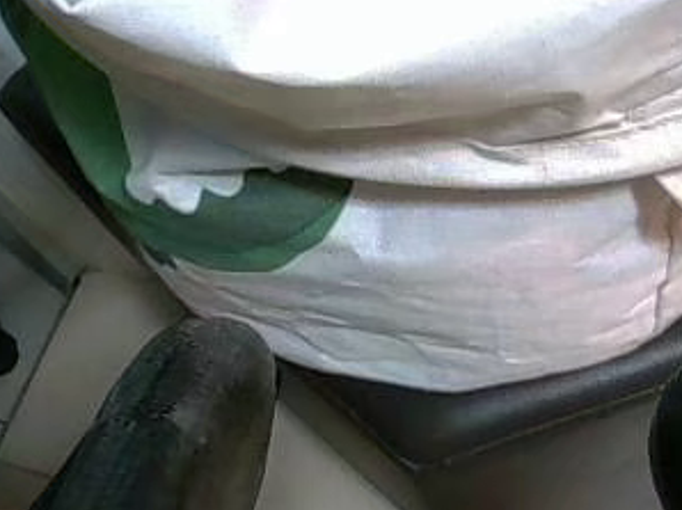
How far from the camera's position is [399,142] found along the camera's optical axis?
0.275m

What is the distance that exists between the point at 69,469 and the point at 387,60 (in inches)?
6.85

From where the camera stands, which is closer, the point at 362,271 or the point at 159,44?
the point at 159,44

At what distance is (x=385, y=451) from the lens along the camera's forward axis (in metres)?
0.439

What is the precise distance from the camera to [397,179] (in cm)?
28.7

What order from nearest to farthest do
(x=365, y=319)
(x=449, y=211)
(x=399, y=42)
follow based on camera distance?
(x=399, y=42) → (x=449, y=211) → (x=365, y=319)

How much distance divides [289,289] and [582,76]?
158 millimetres

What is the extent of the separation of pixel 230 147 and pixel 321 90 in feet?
0.213

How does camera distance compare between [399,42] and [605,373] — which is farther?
[605,373]

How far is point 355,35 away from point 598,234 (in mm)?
127

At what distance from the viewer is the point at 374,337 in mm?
376

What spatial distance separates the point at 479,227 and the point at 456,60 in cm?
8.7

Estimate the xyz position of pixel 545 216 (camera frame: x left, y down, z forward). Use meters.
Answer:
(-0.067, -0.012, 0.301)

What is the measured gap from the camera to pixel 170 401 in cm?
7.7

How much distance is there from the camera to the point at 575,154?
0.272 metres

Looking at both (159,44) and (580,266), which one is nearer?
(159,44)

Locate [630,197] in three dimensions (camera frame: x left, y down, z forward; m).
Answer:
(-0.094, -0.018, 0.296)

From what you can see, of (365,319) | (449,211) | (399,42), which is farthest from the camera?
(365,319)

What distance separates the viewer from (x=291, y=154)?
285 millimetres

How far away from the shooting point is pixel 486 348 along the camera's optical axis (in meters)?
0.372

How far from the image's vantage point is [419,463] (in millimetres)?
418

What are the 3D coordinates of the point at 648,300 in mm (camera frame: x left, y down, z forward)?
(-120, 18, 354)
